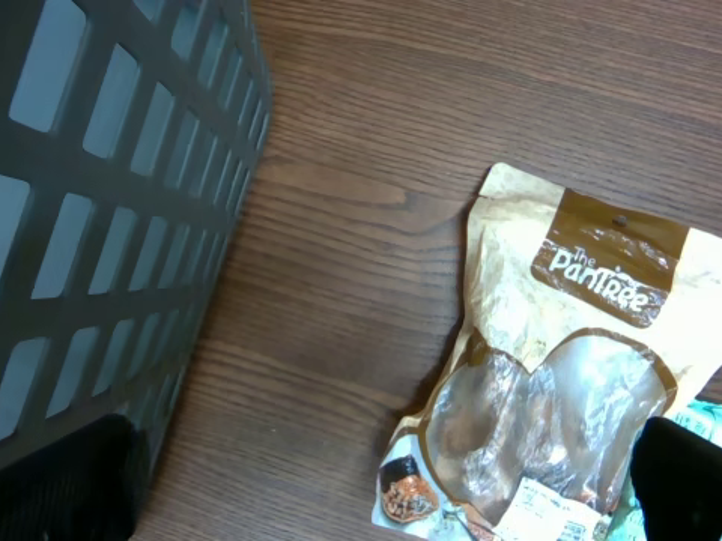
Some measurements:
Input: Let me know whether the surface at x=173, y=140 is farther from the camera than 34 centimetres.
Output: no
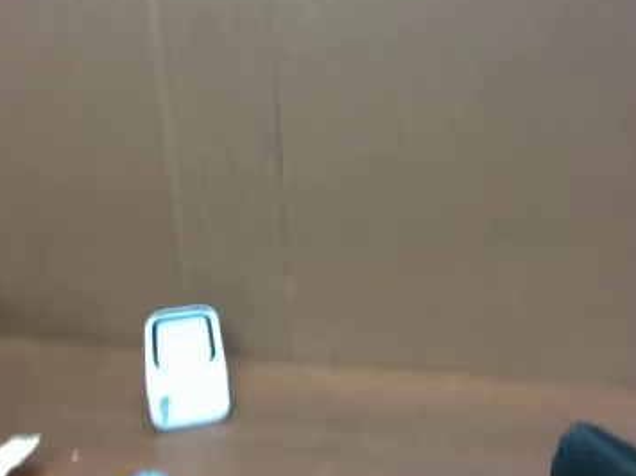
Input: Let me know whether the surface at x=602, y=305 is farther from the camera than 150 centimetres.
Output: no
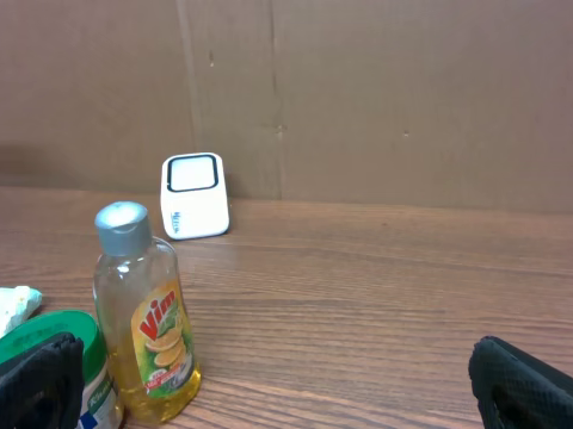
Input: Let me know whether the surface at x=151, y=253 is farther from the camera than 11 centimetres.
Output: yes
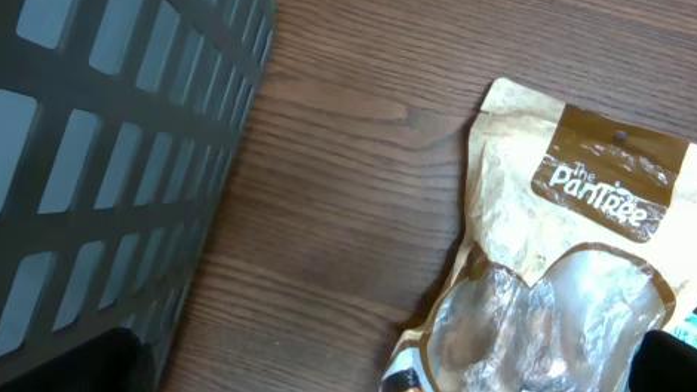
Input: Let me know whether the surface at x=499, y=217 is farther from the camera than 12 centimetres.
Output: yes
